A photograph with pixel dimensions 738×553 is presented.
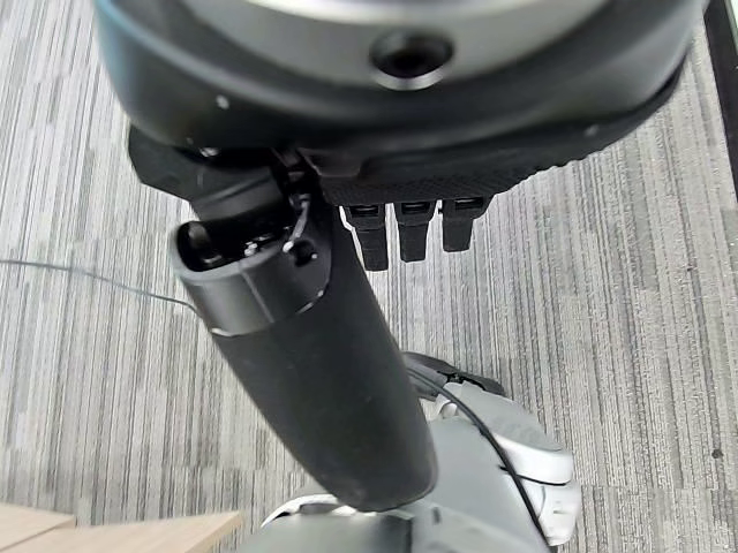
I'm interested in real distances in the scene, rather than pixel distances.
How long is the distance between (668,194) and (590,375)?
1.023 feet

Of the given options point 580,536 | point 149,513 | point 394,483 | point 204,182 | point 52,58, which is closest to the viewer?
point 204,182

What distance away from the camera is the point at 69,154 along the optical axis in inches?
33.80

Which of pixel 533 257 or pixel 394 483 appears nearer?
pixel 394 483

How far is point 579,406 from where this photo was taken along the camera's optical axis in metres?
0.532

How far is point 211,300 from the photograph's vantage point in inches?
2.68

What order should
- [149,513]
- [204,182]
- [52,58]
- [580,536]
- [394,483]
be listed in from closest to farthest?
[204,182], [394,483], [580,536], [149,513], [52,58]

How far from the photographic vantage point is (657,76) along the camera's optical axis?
51 mm

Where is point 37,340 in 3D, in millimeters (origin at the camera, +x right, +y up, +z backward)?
(-737, -118, -783)

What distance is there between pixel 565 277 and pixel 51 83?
132.3 centimetres

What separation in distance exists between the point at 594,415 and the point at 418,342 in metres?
0.283

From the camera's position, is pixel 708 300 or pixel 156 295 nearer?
pixel 708 300

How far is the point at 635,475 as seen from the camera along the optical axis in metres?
0.513

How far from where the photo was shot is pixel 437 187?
0.071 m

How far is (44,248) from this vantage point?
2.712 feet

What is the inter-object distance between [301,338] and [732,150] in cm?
79.0

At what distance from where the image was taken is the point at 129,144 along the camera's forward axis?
0.063 meters

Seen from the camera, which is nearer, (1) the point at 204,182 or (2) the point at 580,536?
(1) the point at 204,182

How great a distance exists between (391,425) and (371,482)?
20 mm

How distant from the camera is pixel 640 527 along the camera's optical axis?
0.506 metres

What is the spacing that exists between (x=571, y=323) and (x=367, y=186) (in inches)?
22.91

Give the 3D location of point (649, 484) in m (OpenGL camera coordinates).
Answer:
(0.417, -0.289, -0.509)

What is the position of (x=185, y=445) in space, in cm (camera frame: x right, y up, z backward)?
(-34.5, -29.9, -66.6)
